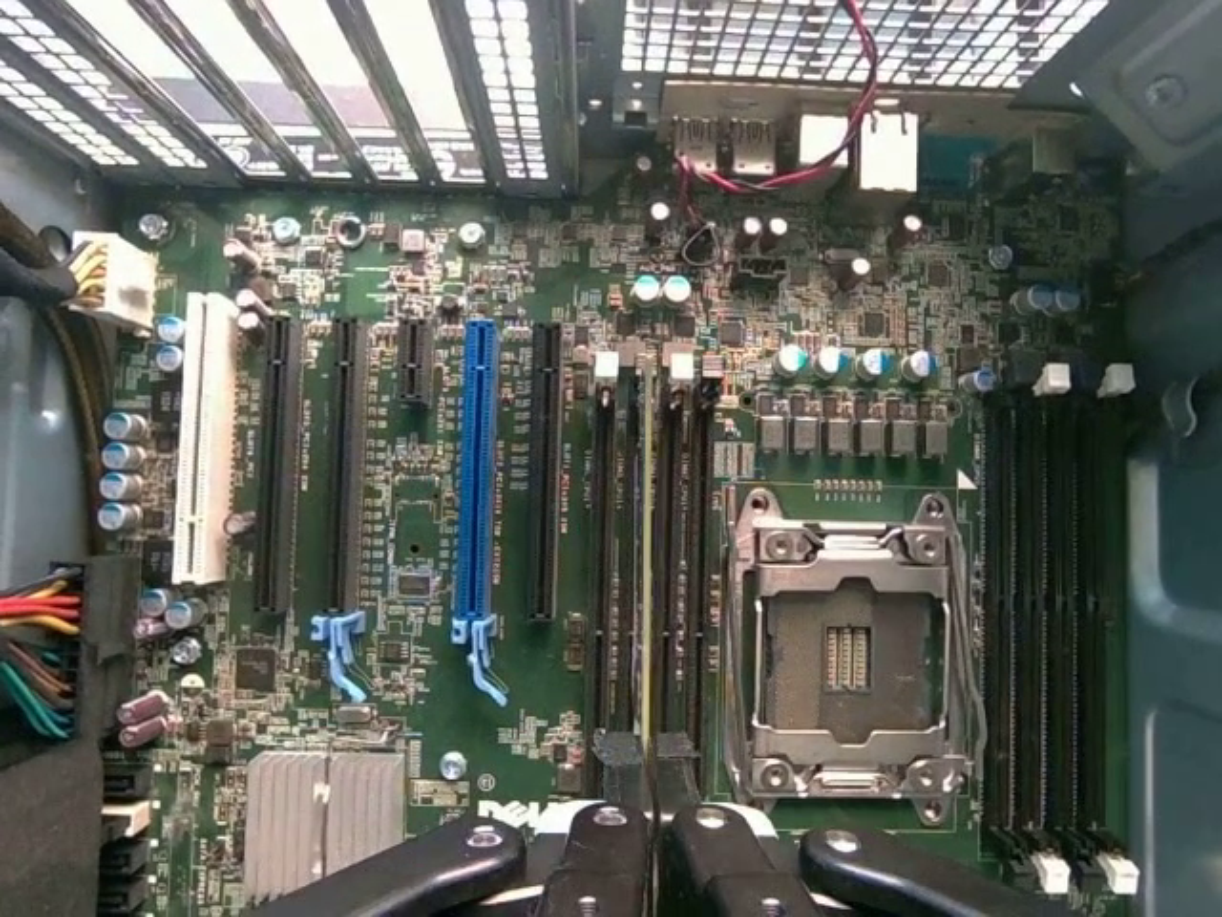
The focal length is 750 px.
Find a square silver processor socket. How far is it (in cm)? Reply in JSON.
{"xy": [844, 650], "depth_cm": 23.5}
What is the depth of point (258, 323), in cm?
22.8
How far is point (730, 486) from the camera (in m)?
0.23
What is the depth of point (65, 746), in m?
0.20
